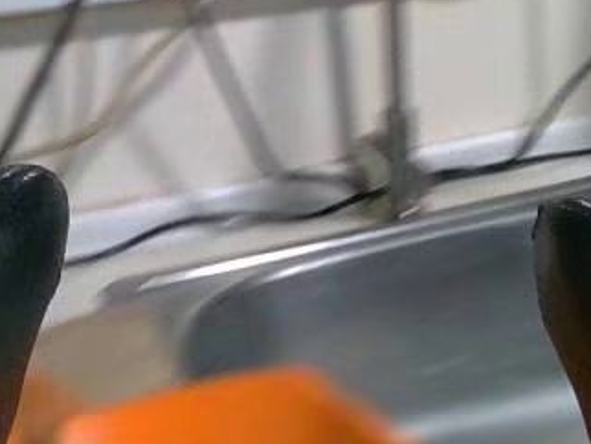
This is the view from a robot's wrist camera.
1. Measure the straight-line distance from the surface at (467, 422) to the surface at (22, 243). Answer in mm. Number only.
623
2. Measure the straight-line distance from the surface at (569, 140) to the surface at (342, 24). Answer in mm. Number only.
276
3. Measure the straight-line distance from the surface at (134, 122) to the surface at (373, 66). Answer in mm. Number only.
222
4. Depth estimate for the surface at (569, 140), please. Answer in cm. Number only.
77.1
